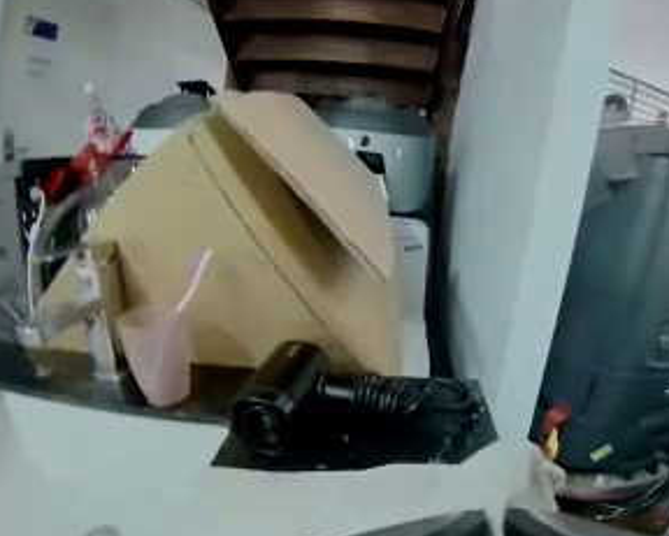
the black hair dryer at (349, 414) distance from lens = 0.351 metres
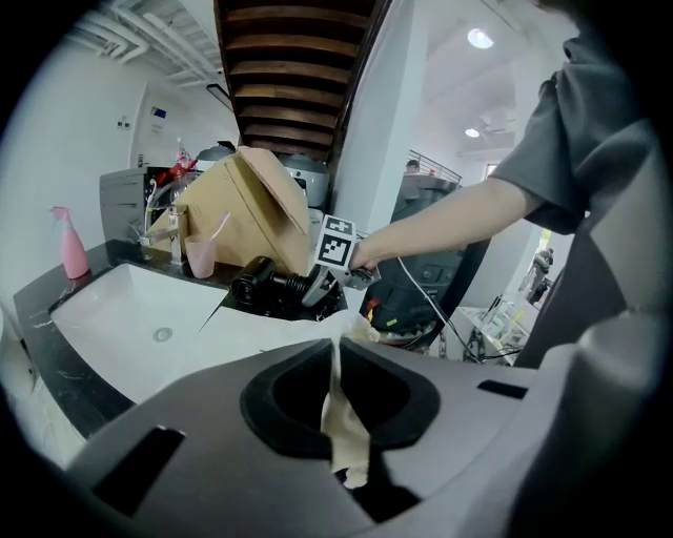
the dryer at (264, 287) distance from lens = 0.330 metres
